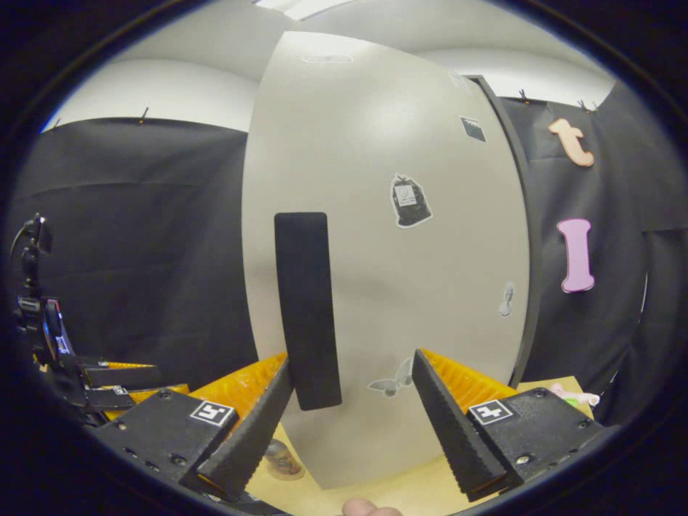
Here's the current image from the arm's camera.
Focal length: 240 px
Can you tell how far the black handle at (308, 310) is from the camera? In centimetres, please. 13.2
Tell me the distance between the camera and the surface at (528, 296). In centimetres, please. 28.9
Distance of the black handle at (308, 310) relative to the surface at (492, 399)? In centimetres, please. 11.3
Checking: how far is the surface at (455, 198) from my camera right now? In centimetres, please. 22.3
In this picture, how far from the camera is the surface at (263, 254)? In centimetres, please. 15.2
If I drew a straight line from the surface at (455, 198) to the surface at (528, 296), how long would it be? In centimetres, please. 23.9
